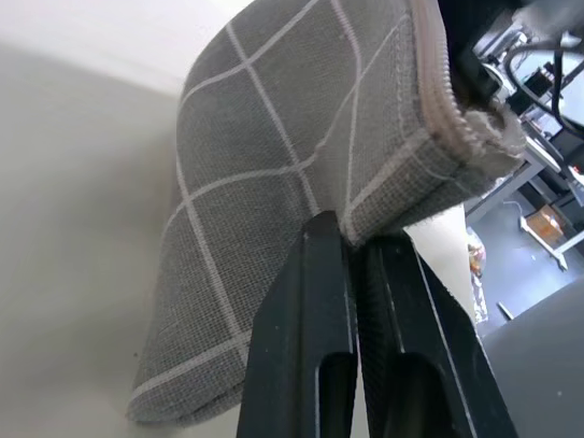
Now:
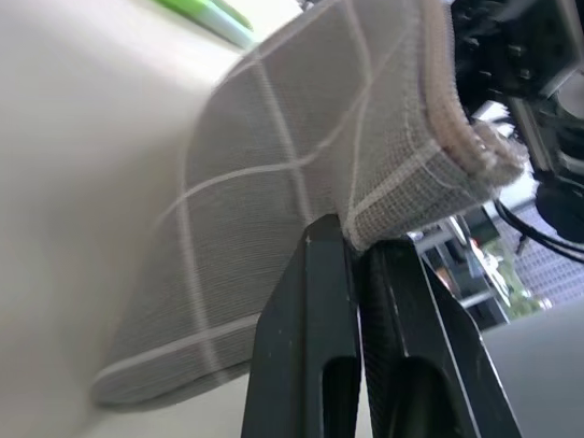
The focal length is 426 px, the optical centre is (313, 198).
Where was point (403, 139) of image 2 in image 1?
moved
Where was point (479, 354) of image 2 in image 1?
on the gripper
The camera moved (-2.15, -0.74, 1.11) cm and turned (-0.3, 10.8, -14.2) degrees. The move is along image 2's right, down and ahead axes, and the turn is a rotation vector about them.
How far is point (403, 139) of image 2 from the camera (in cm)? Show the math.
Same point in image 1: it moved, so can't triangulate
Depth by eye ≈ 6.9 cm
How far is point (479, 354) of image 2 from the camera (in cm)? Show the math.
Same point in image 1: it moves with the camera, so can't triangulate
Depth by eye ≈ 6.1 cm
